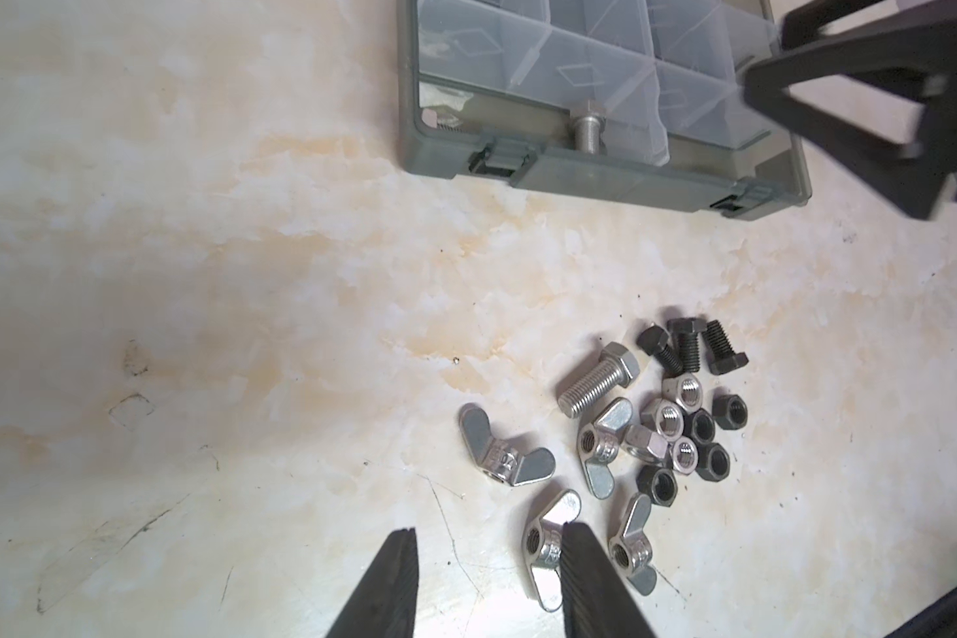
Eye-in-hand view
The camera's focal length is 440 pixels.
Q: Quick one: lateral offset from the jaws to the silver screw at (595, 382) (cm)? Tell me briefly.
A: Just about 6.8 cm to the right.
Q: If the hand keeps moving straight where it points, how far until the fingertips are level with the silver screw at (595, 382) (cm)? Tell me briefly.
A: 14.9 cm or so.
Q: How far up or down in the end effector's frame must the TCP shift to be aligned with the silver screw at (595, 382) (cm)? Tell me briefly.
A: It's 6.6 cm down in the gripper's frame.
